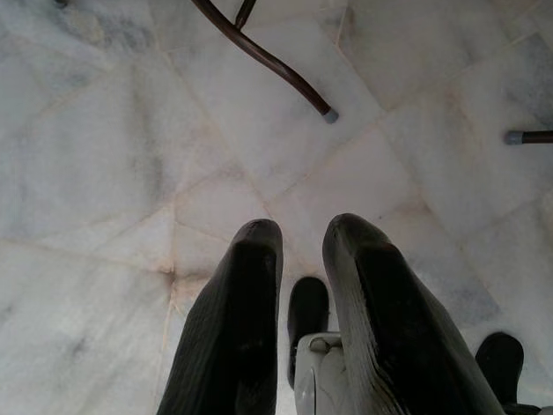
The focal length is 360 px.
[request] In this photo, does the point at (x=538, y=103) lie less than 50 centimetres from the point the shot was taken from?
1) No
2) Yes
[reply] 1
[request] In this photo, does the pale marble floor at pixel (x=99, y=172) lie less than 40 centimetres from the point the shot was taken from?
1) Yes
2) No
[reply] 2
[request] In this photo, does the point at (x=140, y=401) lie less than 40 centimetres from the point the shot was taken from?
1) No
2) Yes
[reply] 1
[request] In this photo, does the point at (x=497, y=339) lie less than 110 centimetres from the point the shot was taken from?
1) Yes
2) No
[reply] 1
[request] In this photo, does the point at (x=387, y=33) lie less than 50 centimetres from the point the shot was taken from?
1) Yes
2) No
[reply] 2
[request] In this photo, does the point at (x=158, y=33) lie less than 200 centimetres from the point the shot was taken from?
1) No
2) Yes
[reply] 2
